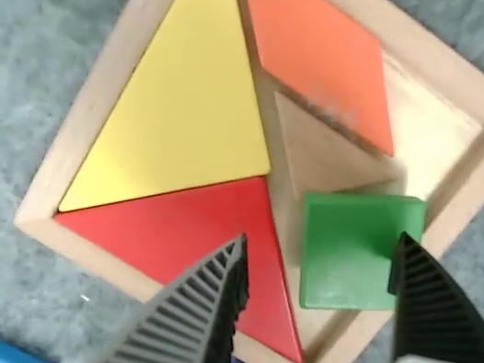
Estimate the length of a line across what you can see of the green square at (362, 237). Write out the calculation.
Real span ≈ 3.4 cm
Edges: (361, 310), (364, 195)
Span in pixels = √((364 - 361)² + (310 - 195)²) = 115 px
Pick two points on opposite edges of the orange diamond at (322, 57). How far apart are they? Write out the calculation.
Real span ≈ 2.3 cm
Edges: (297, 92), (351, 19)
Span in pixels = √((351 - 297)² + (92 - 19)²) = 91 px
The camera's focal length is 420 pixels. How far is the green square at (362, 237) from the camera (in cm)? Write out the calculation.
Distance = focal length · real span / span in pixels = 420 · 3.4 / 115 = 12.4 cm
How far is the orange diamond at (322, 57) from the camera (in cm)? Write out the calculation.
Distance = focal length · real span / span in pixels = 420 · 2.3 / 91 = 10.6 cm
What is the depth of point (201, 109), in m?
0.114
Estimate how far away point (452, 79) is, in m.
0.111
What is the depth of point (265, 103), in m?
0.116
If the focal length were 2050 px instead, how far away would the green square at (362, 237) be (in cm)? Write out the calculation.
Distance = focal length · real span / span in pixels = 2050 · 3.4 / 115 = 60.6 cm
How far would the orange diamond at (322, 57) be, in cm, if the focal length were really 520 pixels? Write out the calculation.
Distance = focal length · real span / span in pixels = 520 · 2.3 / 91 = 13.1 cm
